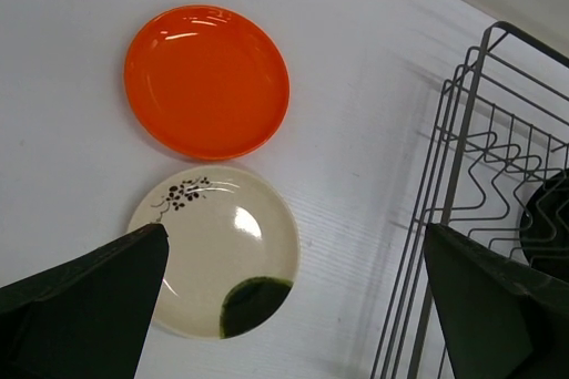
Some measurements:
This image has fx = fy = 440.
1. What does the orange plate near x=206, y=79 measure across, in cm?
Around 15.2 centimetres, I'd say.
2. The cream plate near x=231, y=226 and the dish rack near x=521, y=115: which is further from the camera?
That's the dish rack.
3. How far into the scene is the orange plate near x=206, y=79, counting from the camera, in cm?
41.3 centimetres, roughly.
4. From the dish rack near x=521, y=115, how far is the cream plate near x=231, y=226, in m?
approx 0.396 metres
